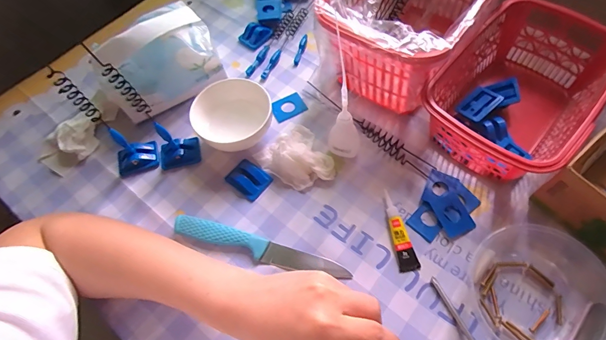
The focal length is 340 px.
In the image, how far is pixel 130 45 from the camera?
0.39 meters

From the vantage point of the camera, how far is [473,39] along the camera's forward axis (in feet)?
1.17

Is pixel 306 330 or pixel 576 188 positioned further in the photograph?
pixel 576 188

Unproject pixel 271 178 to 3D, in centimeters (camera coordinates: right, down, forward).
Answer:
(-3.3, 1.0, 38.7)

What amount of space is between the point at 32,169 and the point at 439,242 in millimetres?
474

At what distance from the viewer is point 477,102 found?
1.273 feet

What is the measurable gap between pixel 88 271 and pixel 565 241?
1.411ft

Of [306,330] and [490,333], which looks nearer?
[306,330]

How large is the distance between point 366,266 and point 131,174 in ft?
0.94

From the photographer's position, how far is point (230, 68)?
48.3 centimetres

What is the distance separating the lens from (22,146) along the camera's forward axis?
451 millimetres

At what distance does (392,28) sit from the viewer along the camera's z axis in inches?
13.41

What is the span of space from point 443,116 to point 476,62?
131mm

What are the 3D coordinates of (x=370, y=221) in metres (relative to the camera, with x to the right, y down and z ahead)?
(0.072, 0.055, 0.352)

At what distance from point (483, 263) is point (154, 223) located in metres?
0.34

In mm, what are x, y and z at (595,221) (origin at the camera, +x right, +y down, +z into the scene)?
(261, 46, 282)

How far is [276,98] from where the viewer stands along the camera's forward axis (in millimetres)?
446

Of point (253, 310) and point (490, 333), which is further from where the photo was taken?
point (490, 333)

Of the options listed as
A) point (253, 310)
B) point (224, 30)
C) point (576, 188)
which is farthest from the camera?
point (224, 30)

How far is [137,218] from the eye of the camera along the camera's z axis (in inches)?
15.16

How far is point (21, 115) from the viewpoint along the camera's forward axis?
474 millimetres

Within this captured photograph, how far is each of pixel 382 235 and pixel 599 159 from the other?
0.25 metres

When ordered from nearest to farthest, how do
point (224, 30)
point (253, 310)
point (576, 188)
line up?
point (253, 310)
point (576, 188)
point (224, 30)
